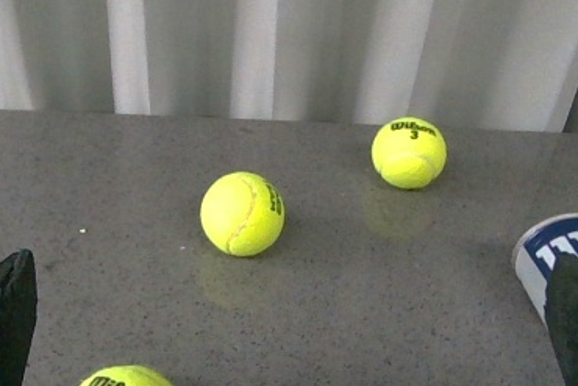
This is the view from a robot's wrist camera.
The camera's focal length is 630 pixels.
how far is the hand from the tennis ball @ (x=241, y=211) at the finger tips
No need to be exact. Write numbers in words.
three hundred seventy-seven millimetres

